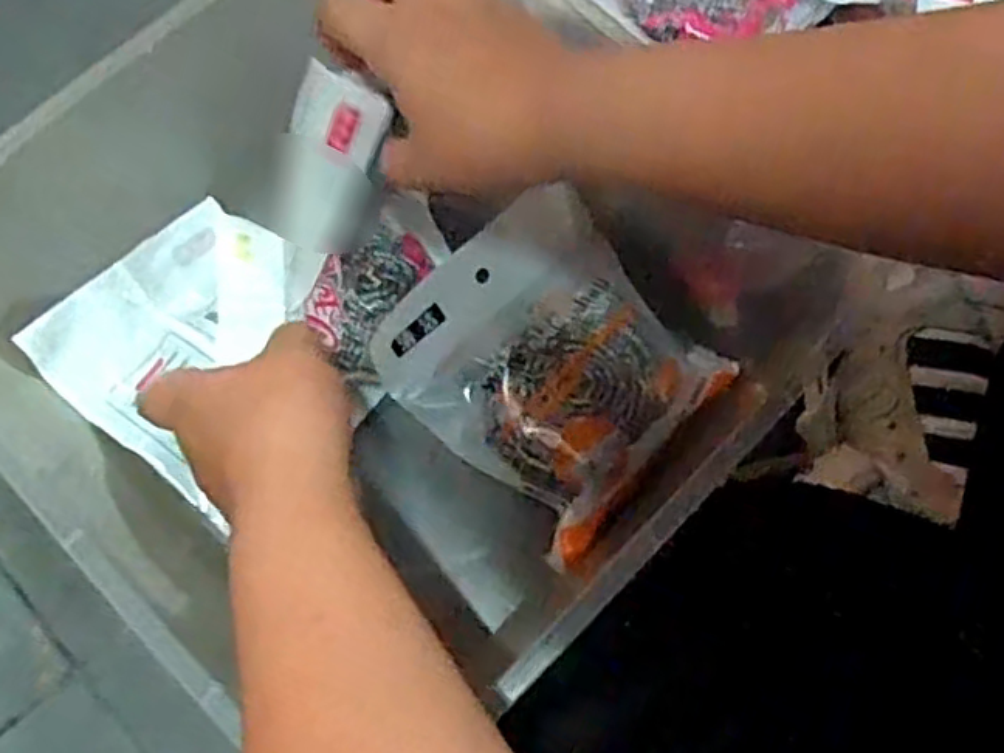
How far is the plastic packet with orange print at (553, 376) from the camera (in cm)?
45.9
